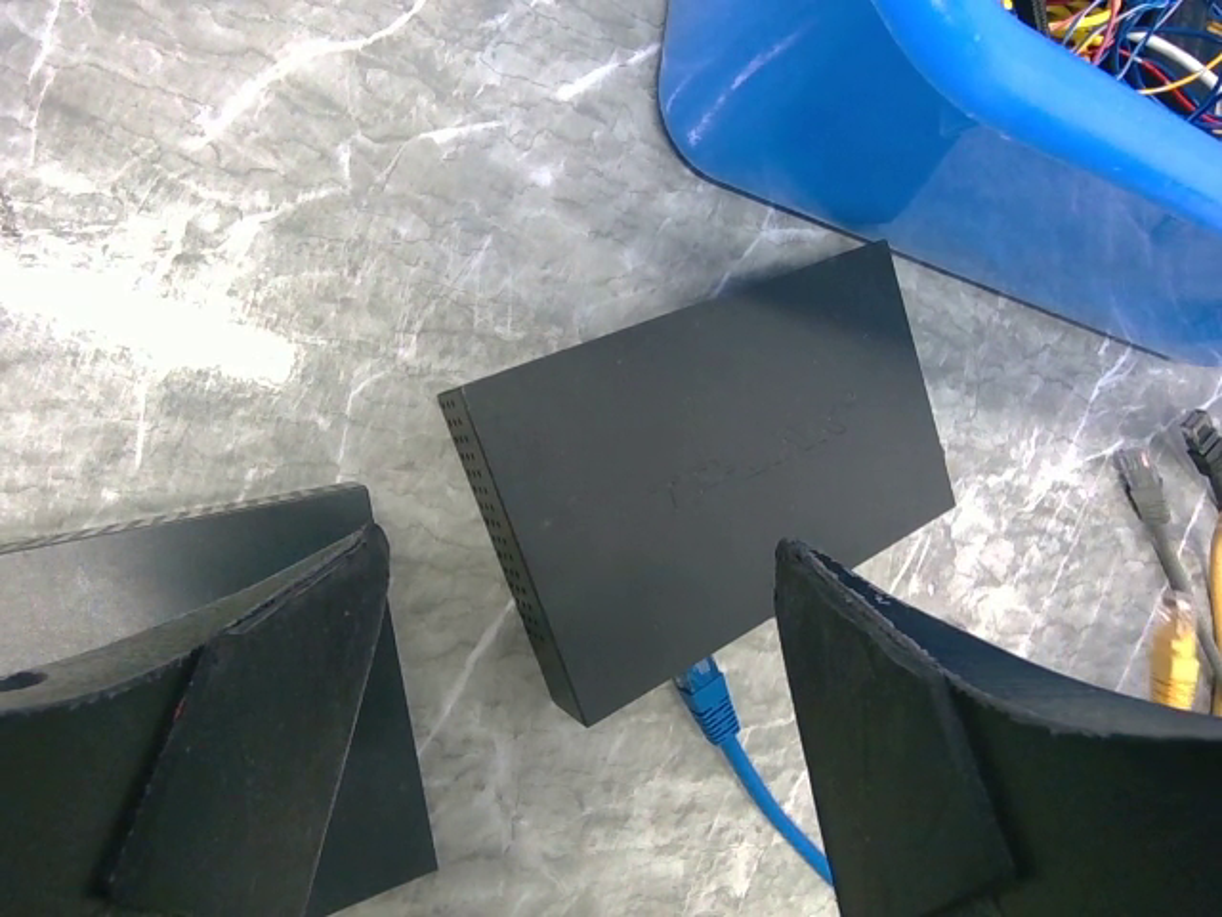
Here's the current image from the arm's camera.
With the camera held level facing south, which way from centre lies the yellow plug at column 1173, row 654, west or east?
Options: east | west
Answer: west
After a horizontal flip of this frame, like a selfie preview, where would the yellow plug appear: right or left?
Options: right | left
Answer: left
